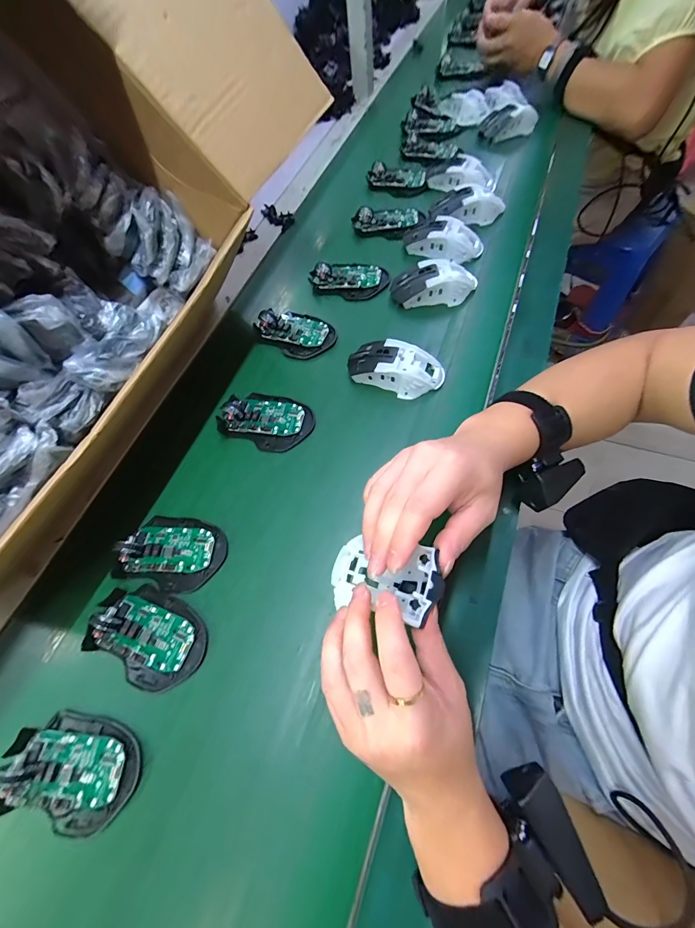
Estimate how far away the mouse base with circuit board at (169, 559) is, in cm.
35.0
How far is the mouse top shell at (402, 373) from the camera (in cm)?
42.0
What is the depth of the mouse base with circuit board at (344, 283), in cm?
51.1
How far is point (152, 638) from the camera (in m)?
0.302
